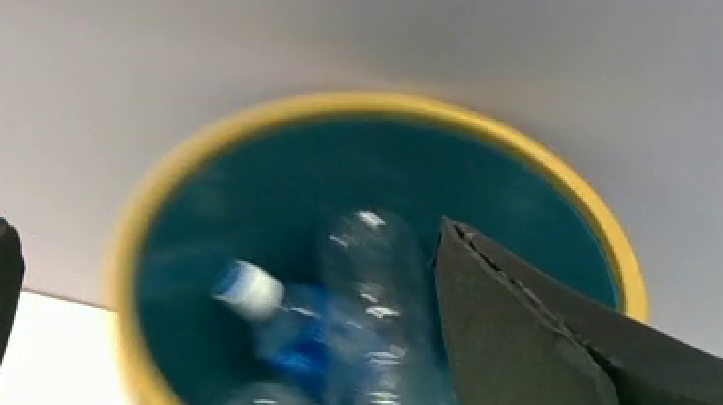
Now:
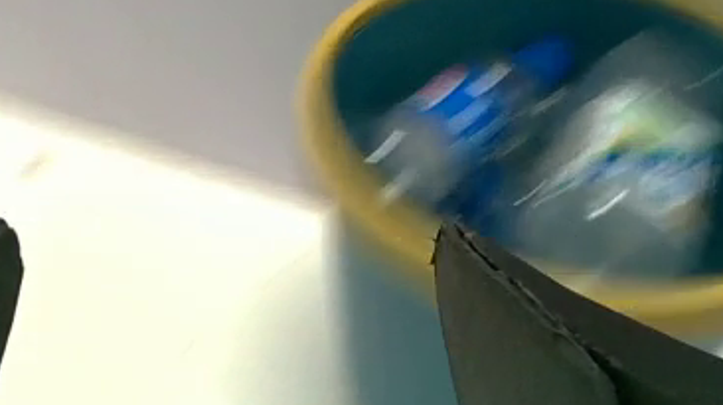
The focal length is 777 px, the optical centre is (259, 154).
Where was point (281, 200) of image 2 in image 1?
hidden
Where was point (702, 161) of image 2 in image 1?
hidden
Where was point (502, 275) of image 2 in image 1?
on the gripper
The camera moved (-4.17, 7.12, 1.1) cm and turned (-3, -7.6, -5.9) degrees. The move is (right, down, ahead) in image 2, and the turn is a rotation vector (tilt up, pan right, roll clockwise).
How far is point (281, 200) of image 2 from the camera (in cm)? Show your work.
Match in image 1: hidden, so can't triangulate
Estimated depth ≈ 69.2 cm
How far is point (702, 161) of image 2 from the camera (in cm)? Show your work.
Match in image 1: hidden, so can't triangulate
Estimated depth ≈ 33.4 cm
